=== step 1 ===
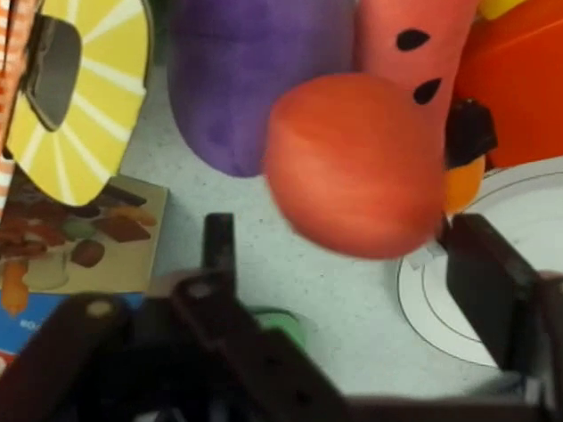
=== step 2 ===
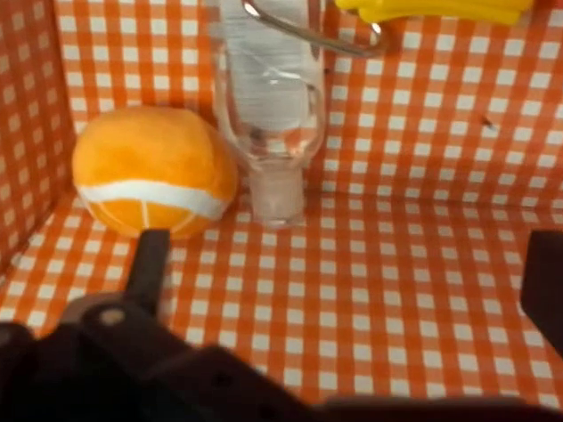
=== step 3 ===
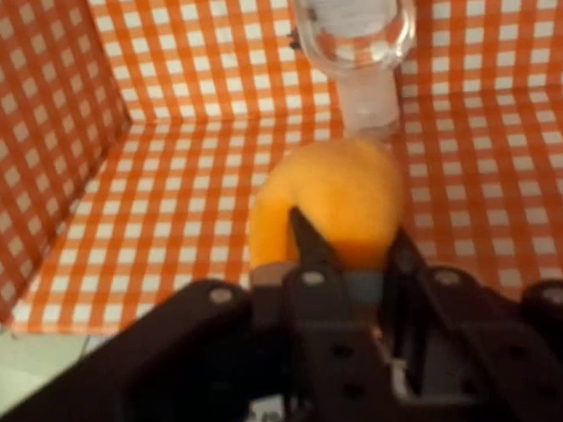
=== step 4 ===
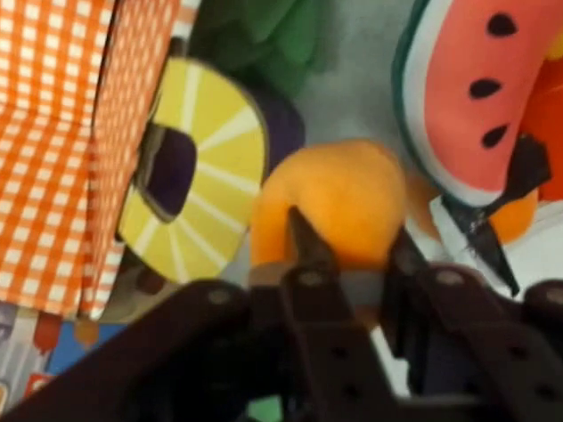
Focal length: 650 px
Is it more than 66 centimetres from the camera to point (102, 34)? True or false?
False
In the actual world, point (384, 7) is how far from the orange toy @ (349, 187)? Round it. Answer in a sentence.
That's roughly 15 centimetres.
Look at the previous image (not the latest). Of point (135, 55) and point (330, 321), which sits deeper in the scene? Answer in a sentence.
Point (135, 55) lies farther out.
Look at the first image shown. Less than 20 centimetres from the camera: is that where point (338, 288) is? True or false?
False
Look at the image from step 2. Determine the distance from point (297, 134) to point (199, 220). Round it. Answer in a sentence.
I get 5 centimetres.
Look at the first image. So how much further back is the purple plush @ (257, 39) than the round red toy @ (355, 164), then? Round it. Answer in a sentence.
The purple plush @ (257, 39) is 3 centimetres farther back.
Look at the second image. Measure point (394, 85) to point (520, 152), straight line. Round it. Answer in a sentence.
I get 5 centimetres.
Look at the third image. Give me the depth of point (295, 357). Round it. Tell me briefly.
Looks like 11 centimetres.
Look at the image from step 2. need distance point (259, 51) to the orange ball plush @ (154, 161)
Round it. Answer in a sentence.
It's about 5 centimetres.
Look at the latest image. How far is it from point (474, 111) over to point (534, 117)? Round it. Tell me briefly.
Roughly 6 centimetres in a straight line.
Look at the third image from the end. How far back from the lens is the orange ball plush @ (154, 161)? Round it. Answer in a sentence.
The orange ball plush @ (154, 161) sits about 20 centimetres away.
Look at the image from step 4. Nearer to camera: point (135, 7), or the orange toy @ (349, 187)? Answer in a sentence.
It looks like the orange toy @ (349, 187) is nearer.
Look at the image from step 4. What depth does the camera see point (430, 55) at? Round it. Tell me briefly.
Estimated at 24 centimetres.
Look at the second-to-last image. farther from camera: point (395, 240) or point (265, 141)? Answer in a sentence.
My answer is point (265, 141).
